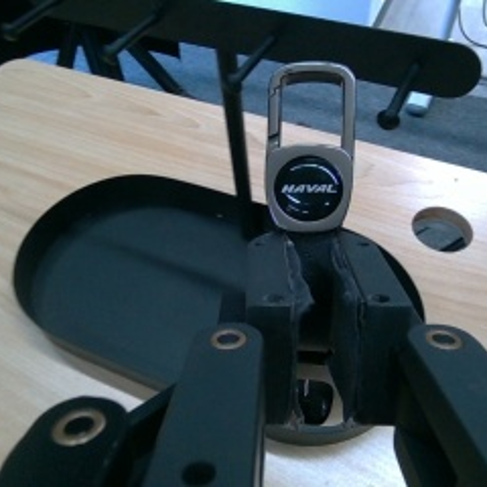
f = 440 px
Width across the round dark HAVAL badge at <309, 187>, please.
about 1.6cm

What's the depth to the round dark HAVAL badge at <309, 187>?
about 10.9cm

